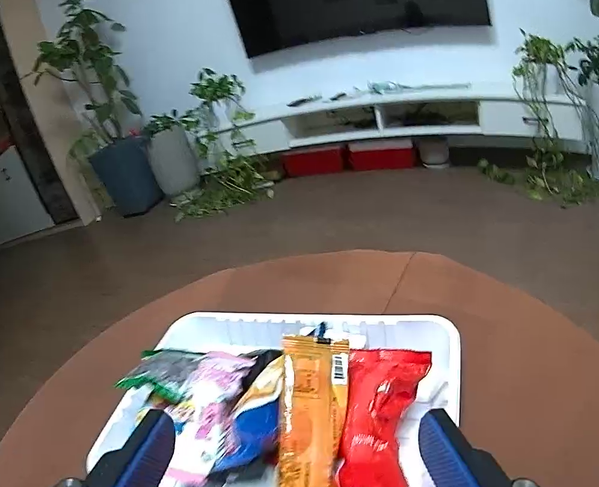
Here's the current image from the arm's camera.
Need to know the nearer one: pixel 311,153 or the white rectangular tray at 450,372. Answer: The white rectangular tray at 450,372.
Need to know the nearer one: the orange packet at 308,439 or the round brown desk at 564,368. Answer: The orange packet.
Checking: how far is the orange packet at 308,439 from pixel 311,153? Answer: 210.0 cm.
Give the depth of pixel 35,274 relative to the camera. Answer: 230.3 cm.
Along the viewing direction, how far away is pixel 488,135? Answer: 193.0 cm.
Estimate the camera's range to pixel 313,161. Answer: 220.7 cm.
